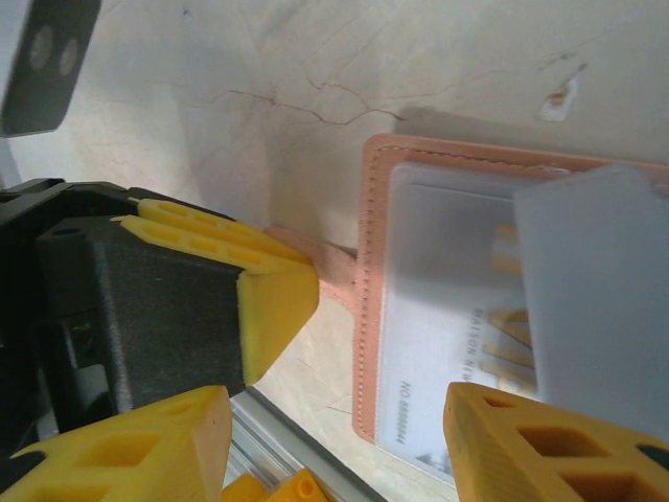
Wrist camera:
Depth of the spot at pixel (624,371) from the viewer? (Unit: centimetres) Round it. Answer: 8 cm.
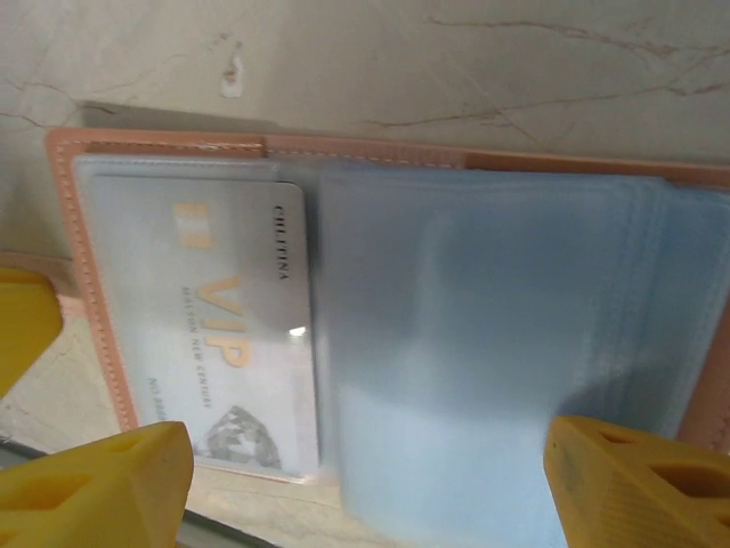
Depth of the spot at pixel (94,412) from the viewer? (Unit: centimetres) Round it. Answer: 17 cm.
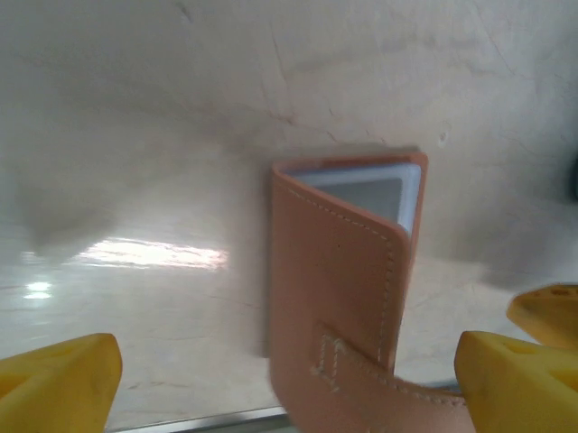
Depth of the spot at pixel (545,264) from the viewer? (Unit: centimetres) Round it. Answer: 27 cm.
